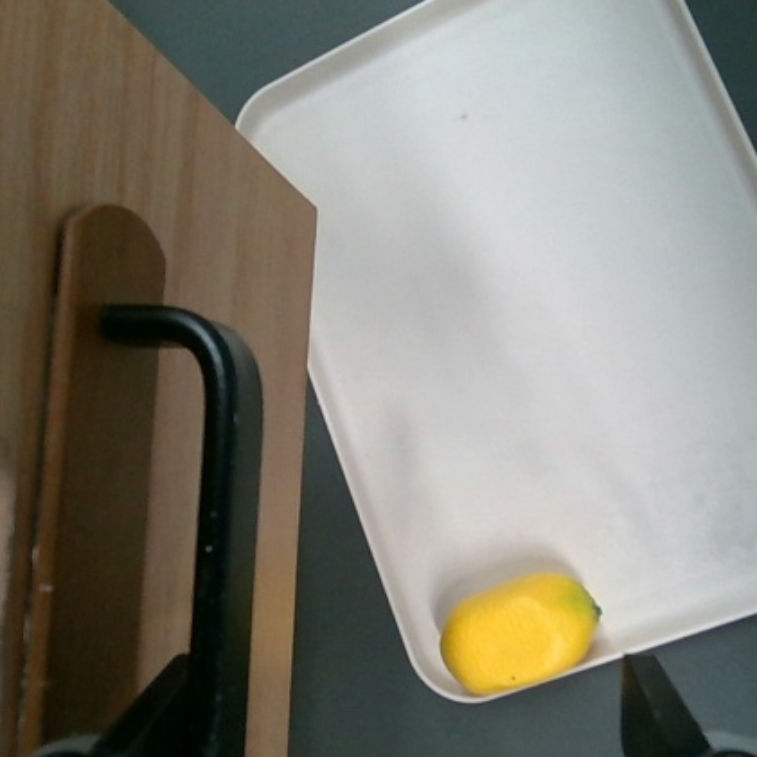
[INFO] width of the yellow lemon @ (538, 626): 0.049m
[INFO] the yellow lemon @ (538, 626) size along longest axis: 0.083m
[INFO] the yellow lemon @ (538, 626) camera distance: 0.336m
